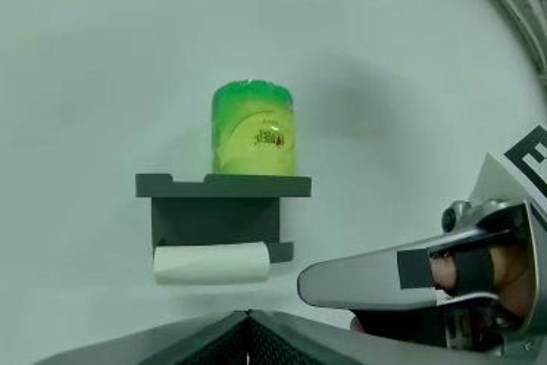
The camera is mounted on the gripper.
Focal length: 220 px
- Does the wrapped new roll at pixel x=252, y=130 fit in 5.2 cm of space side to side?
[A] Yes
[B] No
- B
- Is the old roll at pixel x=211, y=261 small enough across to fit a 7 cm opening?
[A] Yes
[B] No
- A
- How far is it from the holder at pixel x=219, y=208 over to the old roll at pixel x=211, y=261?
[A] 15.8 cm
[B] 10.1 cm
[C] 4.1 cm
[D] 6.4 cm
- B
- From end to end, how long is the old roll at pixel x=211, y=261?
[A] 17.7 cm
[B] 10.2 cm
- B
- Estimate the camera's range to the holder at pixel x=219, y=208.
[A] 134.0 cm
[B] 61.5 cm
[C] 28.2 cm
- C
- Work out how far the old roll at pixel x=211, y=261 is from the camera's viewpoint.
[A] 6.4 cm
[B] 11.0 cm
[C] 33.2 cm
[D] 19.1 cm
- D
